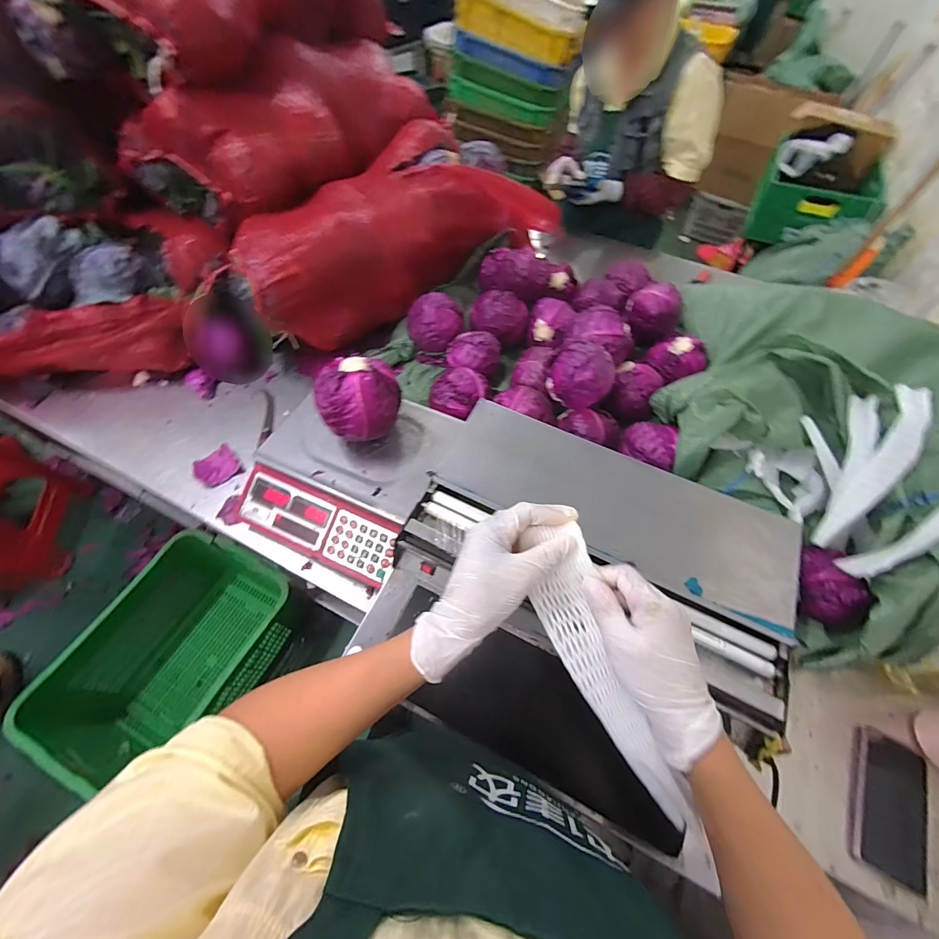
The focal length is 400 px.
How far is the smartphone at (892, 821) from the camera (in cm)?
50.4
